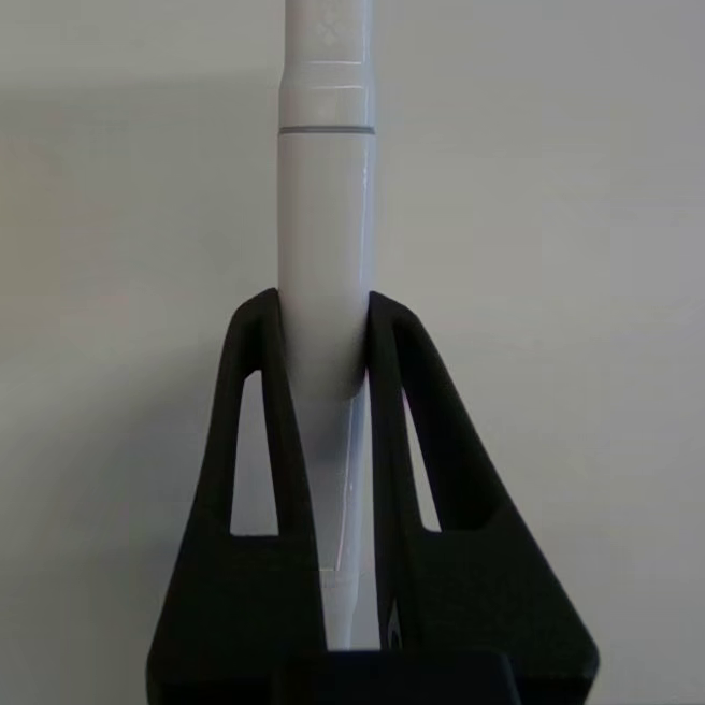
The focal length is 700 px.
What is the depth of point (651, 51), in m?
0.19
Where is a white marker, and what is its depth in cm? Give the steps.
Position in the image: (325, 220)
Edges: (281, 297), (368, 299)
Size in the image = sqrt((368 - 281)^2 + (299 - 297)^2) = 87 px
Physical size ≈ 1.4 cm
Distance = focal length * physical size / size in the image = 700 * 1.4 / 87 = 11.3 cm
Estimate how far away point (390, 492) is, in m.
0.08
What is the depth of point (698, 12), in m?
0.20
